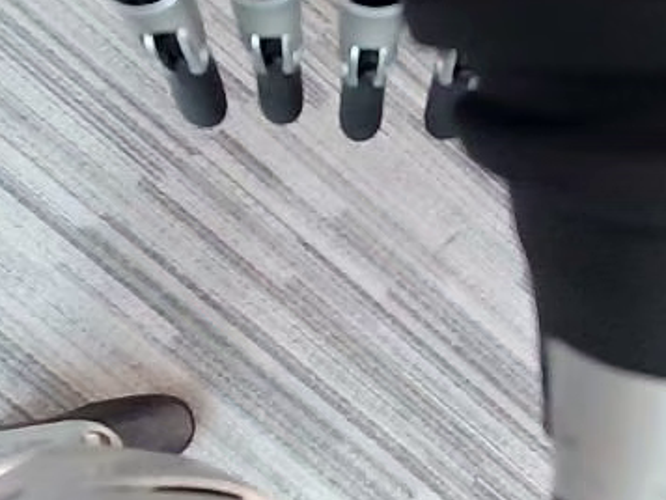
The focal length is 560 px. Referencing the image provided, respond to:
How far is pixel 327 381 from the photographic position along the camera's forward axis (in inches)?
21.37

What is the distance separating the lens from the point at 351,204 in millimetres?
578

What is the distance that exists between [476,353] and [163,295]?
0.314m

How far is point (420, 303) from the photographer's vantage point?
575 mm

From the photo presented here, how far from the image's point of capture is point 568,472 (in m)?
0.072

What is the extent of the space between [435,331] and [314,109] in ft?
0.862

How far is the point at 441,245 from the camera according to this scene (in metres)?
0.591

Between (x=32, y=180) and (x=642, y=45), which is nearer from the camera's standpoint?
(x=642, y=45)

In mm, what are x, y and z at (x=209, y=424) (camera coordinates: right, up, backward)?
(-109, -155, -516)

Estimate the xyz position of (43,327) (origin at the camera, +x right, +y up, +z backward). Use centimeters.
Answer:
(-24.9, -6.6, -50.3)

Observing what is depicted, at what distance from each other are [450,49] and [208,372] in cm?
49.7

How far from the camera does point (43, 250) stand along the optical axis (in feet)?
1.681

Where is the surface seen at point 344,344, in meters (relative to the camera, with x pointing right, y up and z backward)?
(0.011, -0.091, -0.552)

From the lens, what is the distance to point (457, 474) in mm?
552

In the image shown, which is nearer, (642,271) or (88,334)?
(642,271)

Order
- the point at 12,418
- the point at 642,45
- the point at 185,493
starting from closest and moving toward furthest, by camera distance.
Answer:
1. the point at 642,45
2. the point at 185,493
3. the point at 12,418

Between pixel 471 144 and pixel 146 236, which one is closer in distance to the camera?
pixel 471 144

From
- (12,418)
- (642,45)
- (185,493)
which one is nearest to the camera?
(642,45)

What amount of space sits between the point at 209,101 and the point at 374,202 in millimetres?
406

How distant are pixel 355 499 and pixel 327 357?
0.431 feet

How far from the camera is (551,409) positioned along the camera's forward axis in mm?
70

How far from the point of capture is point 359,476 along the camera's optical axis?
0.535m

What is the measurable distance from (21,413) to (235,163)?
0.932 ft
